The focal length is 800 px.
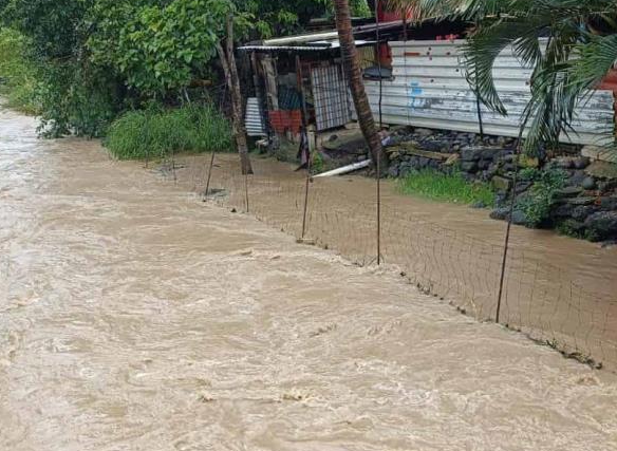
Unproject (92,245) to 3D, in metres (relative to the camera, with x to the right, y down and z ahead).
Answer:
(-2.46, 0.24, 9.53)

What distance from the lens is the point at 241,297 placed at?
23.2 feet

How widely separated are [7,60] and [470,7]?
26.2 meters

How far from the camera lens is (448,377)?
198 inches

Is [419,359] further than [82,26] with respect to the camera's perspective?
No

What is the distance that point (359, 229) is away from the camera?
31.3 feet

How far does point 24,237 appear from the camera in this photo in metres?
10.3

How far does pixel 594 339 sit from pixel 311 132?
28.1 feet

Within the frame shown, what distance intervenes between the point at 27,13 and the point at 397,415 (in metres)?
15.1

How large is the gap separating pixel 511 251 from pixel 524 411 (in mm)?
3798

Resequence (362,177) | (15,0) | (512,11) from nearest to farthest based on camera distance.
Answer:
(512,11) → (362,177) → (15,0)

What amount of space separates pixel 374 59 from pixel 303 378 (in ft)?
30.3

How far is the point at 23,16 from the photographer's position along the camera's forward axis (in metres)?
17.4

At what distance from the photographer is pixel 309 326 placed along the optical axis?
618cm

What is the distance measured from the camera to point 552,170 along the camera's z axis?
921 centimetres

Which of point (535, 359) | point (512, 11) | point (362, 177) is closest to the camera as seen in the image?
point (535, 359)

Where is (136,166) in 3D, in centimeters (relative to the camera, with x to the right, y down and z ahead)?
(-306, -105, 1495)

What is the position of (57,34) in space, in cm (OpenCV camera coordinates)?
(-520, -399, 1767)

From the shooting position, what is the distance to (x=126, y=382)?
532 centimetres

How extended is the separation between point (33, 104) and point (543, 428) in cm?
2442

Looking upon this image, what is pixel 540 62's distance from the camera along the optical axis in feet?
22.3

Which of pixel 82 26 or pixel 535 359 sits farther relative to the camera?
pixel 82 26

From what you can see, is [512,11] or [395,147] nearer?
[512,11]
